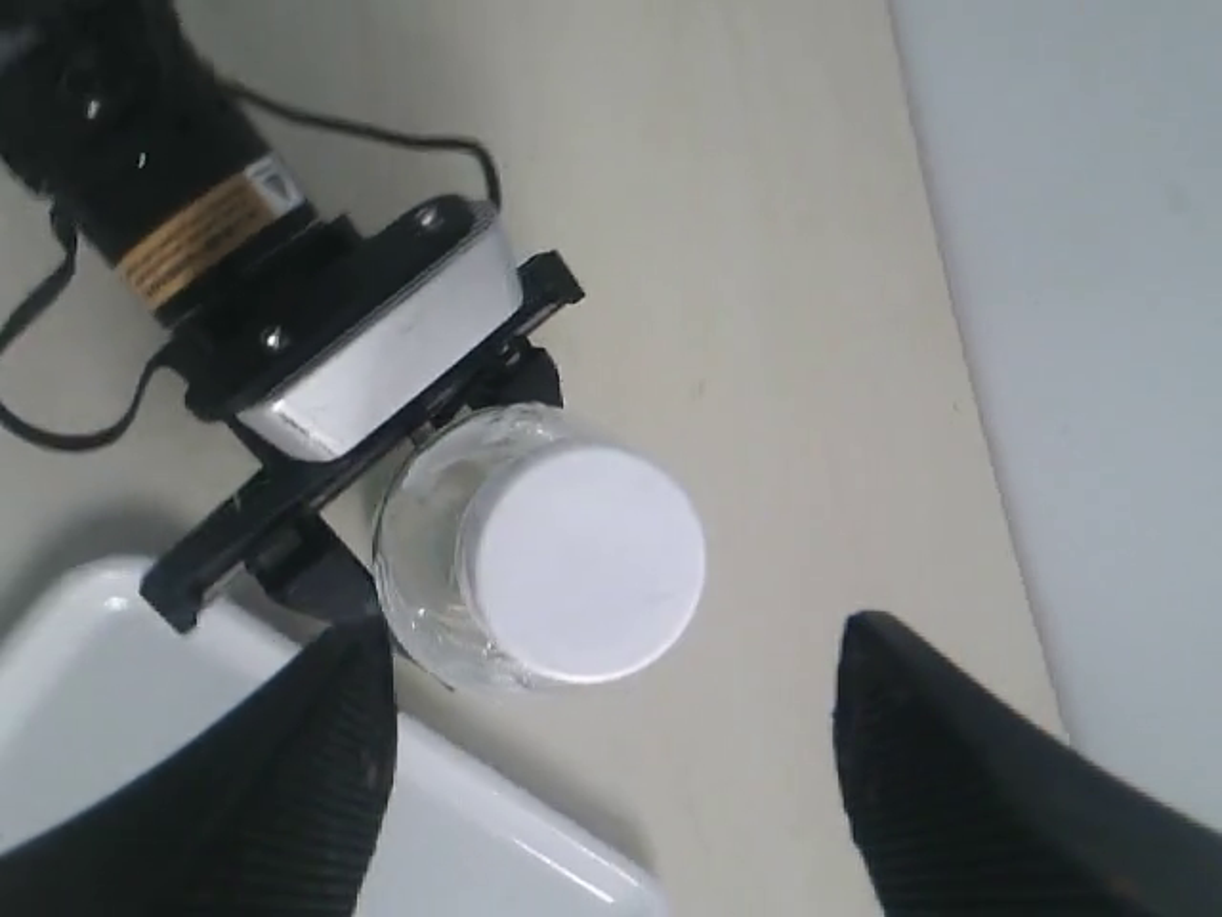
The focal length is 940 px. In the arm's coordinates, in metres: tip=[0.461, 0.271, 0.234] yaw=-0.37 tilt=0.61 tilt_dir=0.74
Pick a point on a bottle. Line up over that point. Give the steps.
Bottle: at (541, 554)
Spot straight below the gripper: (551, 667)
Gap right in the image ≈ -0.003 m
Gap up in the image ≈ 0.018 m
Image right, in the arm's axes = (cos(yaw), sin(yaw)) = (cos(-0.37), sin(-0.37)) = (0.932, -0.362)
Image up, in the arm's axes = (-sin(yaw), cos(yaw)) = (0.362, 0.932)
Move = gap right × image right + gap up × image up = -0.003 × (0.932, -0.362) + 0.018 × (0.362, 0.932) = (0.004, 0.018) m
Target = tip + move = (0.461, 0.271) + (0.004, 0.018) = (0.465, 0.289) m
Distance to move = √(0.004² + 0.018²) = 0.018 m
Lined up already (within 0.02 m)? 0.018 < 0.02, so yes
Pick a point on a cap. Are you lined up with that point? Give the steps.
Cap: at (579, 543)
Spot straight below the gripper: (551, 667)
Gap right in the image ≈ 0.004 m
Gap up in the image ≈ 0.020 m
Image right, in the arm's axes = (cos(yaw), sin(yaw)) = (cos(-0.37), sin(-0.37)) = (0.932, -0.362)
Image up, in the arm's axes = (-sin(yaw), cos(yaw)) = (0.362, 0.932)
Move = gap right × image right + gap up × image up = 0.004 × (0.932, -0.362) + 0.020 × (0.362, 0.932) = (0.011, 0.017) m
Target = tip + move = (0.461, 0.271) + (0.011, 0.017) = (0.472, 0.288) m
Distance to move = √(0.011² + 0.017²) = 0.02025 m
Lined up (within 0.02 m)? 0.02025 ≥ 0.02, so no
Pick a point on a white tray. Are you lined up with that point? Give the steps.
White tray: at (107, 692)
Spot straight below the gripper: (551, 667)
Gap right in the image ≈ -0.095 m
Gap up in the image ≈ -0.023 m
Image right, in the arm's axes = (cos(yaw), sin(yaw)) = (cos(-0.37), sin(-0.37)) = (0.932, -0.362)
Image up, in the arm's axes = (-sin(yaw), cos(yaw)) = (0.362, 0.932)
Move = gap right × image right + gap up × image up = -0.095 × (0.932, -0.362) + (-0.023) × (0.362, 0.932) = (-0.097, 0.013) m
Target = tip + move = (0.461, 0.271) + (-0.097, 0.013) = (0.364, 0.284) m
Distance to move = √((-0.097)² + 0.013²) = 0.098 m
Lined up (within 0.02 m)? 0.098 ≥ 0.02, so no
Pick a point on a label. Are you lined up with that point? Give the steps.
Label: at (249, 201)
Spot straight below the gripper: (551, 667)
Gap right in the image ≈ -0.059 m
Gap up in the image ≈ 0.118 m
Image right, in the arm's axes = (cos(yaw), sin(yaw)) = (cos(-0.37), sin(-0.37)) = (0.932, -0.362)
Image up, in the arm's axes = (-sin(yaw), cos(yaw)) = (0.362, 0.932)
Move = gap right × image right + gap up × image up = -0.059 × (0.932, -0.362) + 0.118 × (0.362, 0.932) = (-0.012, 0.131) m
Target = tip + move = (0.461, 0.271) + (-0.012, 0.131) = (0.449, 0.402) m
Distance to move = √((-0.012)² + 0.131²) = 0.132 m
Lined up (within 0.02 m)? 0.132 ≥ 0.02, so no
